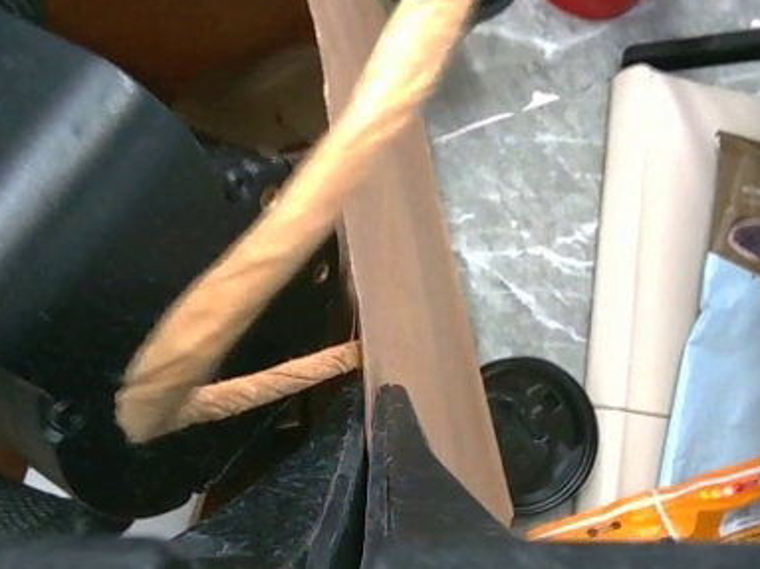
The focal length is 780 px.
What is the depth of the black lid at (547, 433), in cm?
46.0
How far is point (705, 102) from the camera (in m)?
0.527
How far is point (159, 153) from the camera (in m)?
0.089
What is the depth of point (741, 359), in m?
0.483
